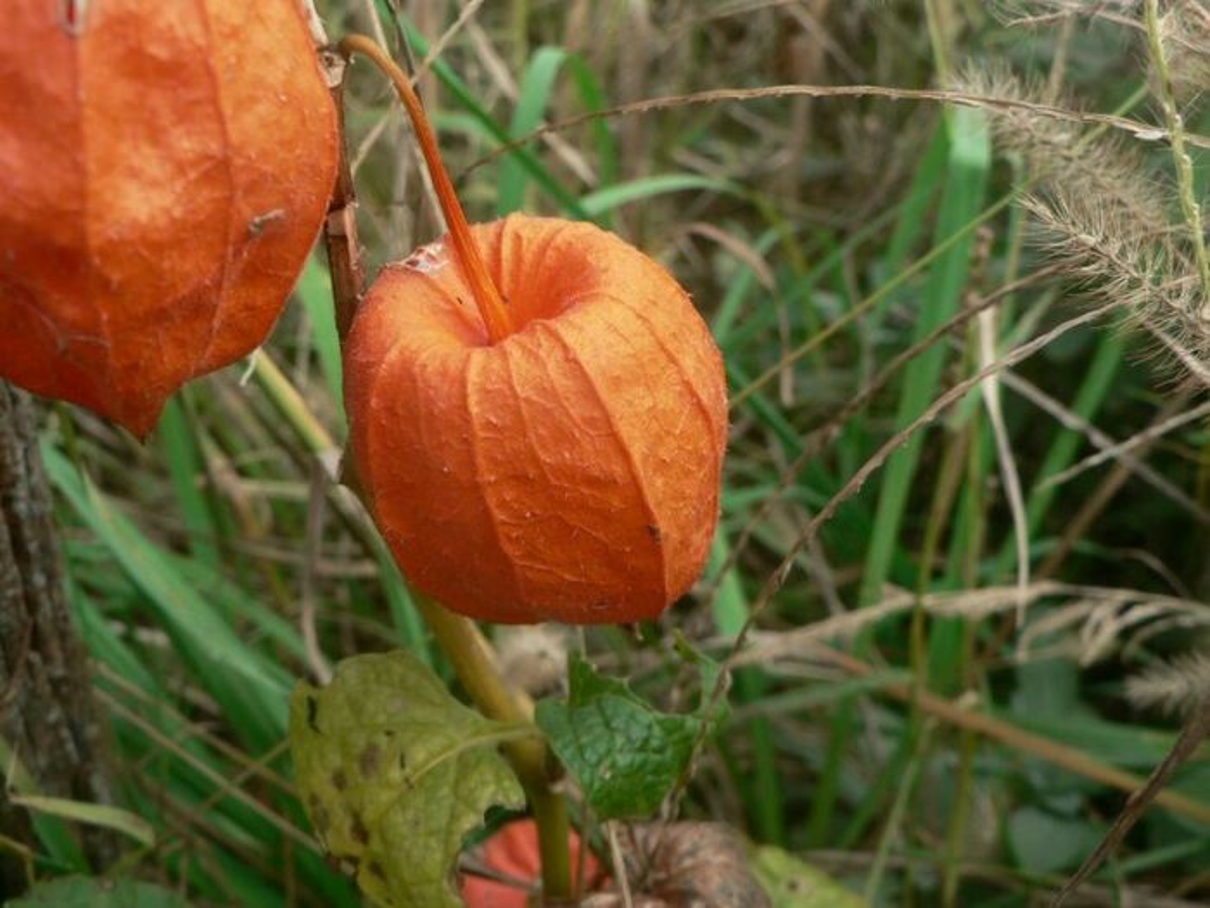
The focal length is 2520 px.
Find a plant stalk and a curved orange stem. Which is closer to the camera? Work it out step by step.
Plant stalk: at (438, 616), depth: about 33.9 cm
Curved orange stem: at (445, 191), depth: about 29.3 cm
Compare the depths: 29.3 < 33.9
Closer to the camera: curved orange stem
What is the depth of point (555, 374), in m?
0.281
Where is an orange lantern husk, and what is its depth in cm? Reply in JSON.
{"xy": [540, 428], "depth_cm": 28.0}
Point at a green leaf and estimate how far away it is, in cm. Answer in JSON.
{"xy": [623, 741], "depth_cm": 33.2}
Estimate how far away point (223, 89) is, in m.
0.253
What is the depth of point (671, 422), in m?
0.288
